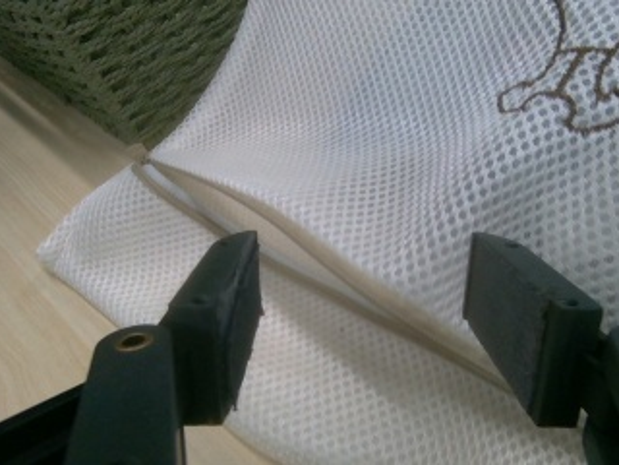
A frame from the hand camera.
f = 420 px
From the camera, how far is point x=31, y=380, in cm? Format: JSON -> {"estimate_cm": 20.1}
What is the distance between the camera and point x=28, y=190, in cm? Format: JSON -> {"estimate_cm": 26.3}
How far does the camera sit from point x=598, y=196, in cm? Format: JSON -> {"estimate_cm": 10.9}
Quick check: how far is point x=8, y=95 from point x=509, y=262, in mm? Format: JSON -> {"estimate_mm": 364}
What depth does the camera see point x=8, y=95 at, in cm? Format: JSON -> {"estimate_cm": 31.4}
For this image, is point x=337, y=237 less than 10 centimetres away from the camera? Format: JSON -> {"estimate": false}
